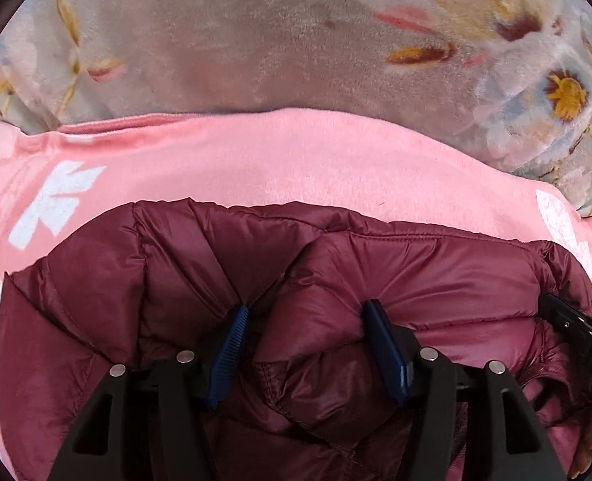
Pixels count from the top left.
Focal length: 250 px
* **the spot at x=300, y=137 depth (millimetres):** 169
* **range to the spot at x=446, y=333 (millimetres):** 95
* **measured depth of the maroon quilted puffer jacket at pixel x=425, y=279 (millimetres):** 107
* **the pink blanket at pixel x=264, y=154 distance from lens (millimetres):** 158
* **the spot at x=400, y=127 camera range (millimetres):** 195
